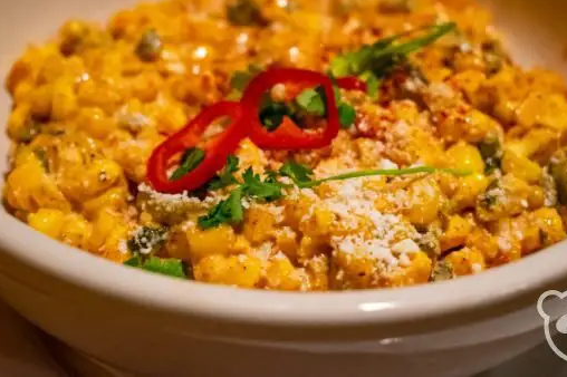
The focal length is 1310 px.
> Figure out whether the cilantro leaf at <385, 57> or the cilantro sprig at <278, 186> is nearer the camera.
cilantro sprig
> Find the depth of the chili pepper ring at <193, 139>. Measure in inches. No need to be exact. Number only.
12
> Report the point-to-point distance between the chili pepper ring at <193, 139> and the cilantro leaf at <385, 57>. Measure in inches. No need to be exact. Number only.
2
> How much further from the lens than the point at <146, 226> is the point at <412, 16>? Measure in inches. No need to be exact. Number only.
3
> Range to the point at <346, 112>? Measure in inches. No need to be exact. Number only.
12
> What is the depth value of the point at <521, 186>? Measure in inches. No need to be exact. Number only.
12
